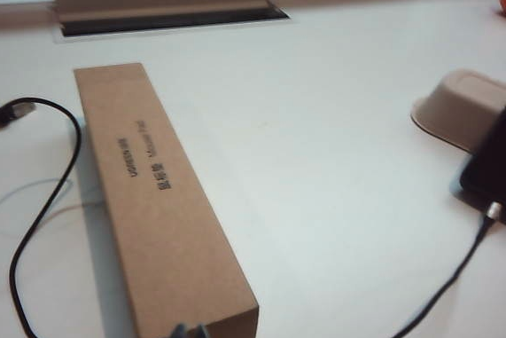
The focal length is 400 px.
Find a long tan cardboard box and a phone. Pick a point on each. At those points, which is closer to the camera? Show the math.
Long tan cardboard box: at (183, 275), depth ≈ 23.0 cm
Phone: at (483, 177), depth ≈ 38.8 cm
Compare the depths: 23.0 < 38.8
Answer: long tan cardboard box
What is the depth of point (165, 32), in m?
0.628
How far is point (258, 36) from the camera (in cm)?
64.5
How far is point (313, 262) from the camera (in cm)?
32.7
